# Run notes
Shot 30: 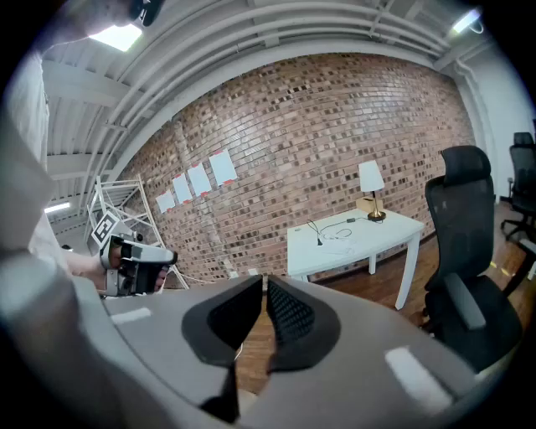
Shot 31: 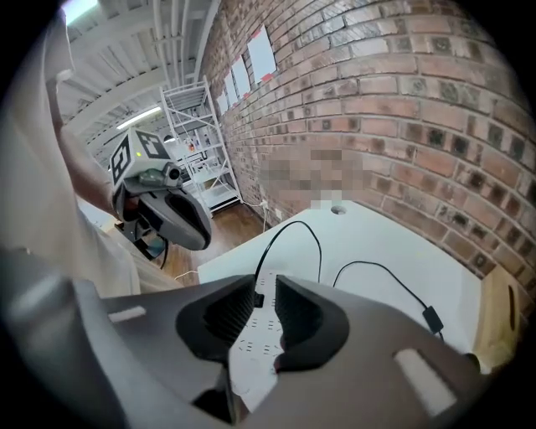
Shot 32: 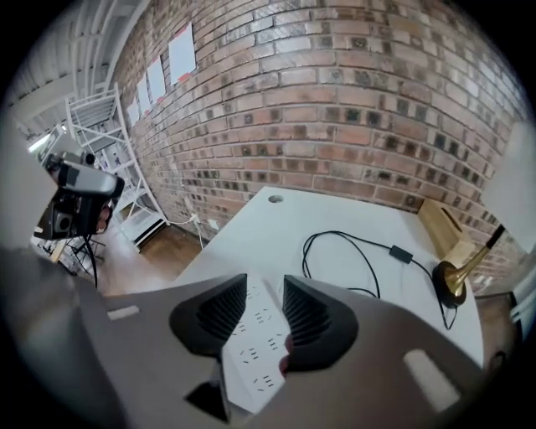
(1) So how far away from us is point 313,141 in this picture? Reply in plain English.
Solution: It's about 38.4 cm away.
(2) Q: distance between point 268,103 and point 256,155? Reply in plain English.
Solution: It's about 20.8 cm.
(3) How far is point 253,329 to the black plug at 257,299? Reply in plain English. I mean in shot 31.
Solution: 5.6 cm
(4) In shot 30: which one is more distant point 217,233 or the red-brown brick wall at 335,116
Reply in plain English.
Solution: Point 217,233 is the more distant one.
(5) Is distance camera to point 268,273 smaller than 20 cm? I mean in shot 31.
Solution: no
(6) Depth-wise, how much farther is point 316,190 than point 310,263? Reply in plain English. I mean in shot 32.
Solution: By about 22.6 cm.
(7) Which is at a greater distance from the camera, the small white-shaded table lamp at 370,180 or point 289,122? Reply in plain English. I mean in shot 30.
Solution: Point 289,122, by depth.
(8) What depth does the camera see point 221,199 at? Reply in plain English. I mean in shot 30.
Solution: Maybe 119.1 cm.
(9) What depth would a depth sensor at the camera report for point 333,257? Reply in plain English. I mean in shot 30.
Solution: The depth is 56.0 cm.
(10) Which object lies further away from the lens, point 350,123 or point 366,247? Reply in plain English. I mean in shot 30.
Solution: Point 350,123, it's more distant.
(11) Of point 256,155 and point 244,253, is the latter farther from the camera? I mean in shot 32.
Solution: no
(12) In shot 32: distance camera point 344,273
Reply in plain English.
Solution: I'd estimate 22.6 cm.
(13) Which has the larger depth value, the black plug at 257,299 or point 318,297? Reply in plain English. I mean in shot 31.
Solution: The black plug at 257,299, I'd say.
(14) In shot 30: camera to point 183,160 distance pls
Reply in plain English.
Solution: 115.7 cm.
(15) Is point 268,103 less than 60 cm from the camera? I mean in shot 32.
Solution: yes
